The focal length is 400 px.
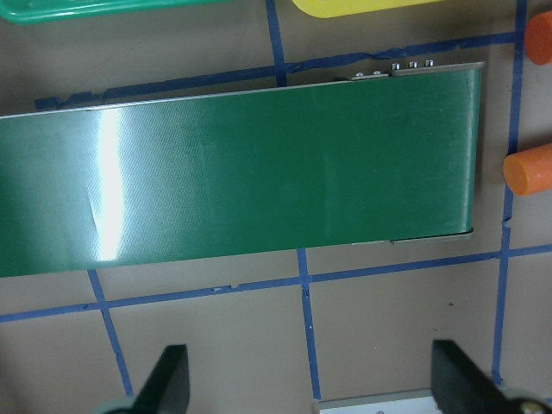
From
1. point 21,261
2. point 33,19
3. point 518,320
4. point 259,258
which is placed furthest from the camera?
point 518,320

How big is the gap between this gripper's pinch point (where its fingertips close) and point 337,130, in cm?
22.6

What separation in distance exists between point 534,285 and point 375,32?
35.6cm

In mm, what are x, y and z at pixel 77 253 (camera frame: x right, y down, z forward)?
(-190, 44, 379)

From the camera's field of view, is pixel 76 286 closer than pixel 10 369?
Yes

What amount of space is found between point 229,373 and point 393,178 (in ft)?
1.098

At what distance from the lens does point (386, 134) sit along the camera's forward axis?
1.139ft

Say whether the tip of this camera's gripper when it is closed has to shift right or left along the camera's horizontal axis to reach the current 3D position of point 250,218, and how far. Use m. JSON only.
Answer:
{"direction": "left", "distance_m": 0.037}

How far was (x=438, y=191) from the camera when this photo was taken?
1.198 feet

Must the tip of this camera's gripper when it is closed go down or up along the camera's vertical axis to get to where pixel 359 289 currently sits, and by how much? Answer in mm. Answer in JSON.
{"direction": "down", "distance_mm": 41}

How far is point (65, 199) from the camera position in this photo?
1.188 feet

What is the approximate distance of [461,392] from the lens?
0.122 m

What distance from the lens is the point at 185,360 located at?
0.469 ft

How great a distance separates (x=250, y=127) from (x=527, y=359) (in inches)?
18.84

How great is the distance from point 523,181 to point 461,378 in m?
0.350

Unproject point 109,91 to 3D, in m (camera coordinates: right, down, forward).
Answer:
(-0.167, -0.114, 0.398)

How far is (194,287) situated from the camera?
476 mm

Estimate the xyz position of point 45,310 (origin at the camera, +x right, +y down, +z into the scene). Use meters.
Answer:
(-0.281, 0.126, 0.483)

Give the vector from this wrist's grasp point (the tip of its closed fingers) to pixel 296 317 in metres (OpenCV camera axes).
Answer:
(0.011, 0.079, 0.334)

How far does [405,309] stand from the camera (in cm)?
49.3

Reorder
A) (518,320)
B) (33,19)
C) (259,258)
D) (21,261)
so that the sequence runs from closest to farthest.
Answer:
(33,19), (21,261), (259,258), (518,320)

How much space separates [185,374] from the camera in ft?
0.461

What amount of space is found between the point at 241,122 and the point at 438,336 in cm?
37.3

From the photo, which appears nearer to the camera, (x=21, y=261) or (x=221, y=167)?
(x=221, y=167)

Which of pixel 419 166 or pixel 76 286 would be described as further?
pixel 76 286

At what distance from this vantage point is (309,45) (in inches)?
15.24

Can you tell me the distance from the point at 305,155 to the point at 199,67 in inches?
5.57
